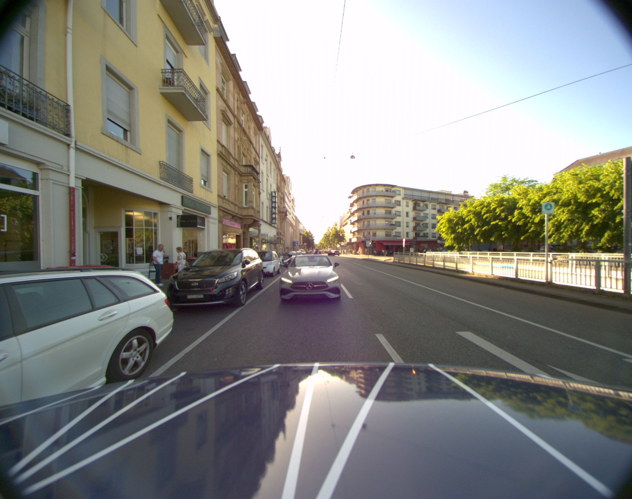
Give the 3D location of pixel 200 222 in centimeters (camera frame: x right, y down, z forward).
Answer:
(-723, -182, 1377)

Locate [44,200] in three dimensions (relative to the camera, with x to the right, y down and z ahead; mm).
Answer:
(-6841, -1292, 5554)

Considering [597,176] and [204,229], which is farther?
[597,176]

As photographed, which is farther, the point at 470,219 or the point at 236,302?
the point at 470,219

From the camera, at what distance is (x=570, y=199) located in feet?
55.5

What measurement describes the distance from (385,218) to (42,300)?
196 ft

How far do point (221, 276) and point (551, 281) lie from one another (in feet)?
52.4

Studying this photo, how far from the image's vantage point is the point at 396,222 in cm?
5980

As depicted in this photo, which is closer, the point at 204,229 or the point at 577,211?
the point at 204,229

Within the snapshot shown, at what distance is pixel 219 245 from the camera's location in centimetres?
1526

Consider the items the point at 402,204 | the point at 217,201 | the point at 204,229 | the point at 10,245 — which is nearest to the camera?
the point at 10,245

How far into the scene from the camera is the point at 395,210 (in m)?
58.7

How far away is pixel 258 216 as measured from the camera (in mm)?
21718

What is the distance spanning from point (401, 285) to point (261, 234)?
20479 mm

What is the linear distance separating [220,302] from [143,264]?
9.02 meters

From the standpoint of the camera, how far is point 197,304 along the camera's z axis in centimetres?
527

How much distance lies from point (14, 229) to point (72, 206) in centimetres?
243

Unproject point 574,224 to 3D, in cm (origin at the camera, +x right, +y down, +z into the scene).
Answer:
(1924, -203, 1661)

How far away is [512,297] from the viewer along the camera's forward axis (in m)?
7.83

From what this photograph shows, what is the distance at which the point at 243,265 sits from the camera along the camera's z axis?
22.9 ft

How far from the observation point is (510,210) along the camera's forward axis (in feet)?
73.6

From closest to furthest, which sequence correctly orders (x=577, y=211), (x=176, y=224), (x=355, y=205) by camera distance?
1. (x=176, y=224)
2. (x=577, y=211)
3. (x=355, y=205)

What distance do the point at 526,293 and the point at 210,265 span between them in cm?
1125
